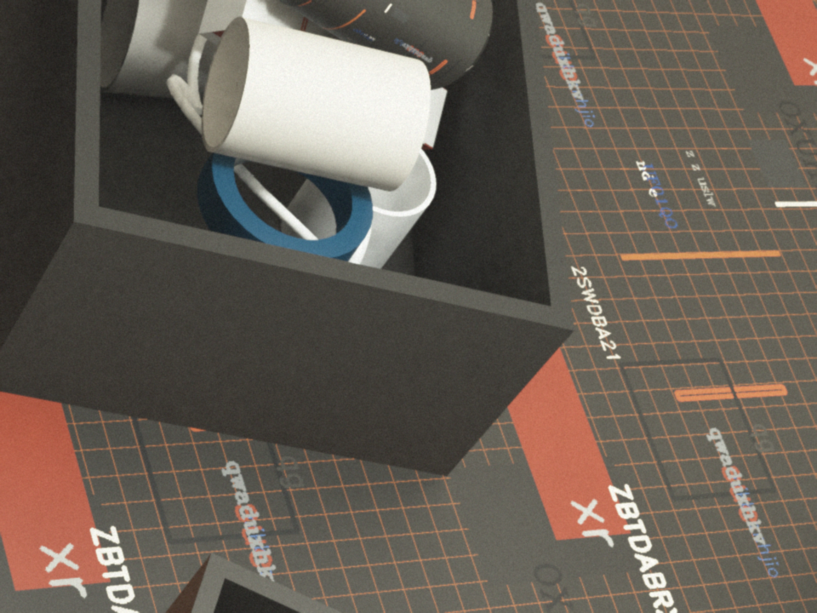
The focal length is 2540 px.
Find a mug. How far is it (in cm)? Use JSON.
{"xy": [315, 105], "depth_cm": 143.7}
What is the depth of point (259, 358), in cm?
146.0
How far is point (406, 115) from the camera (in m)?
1.457
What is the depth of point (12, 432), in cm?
146.0
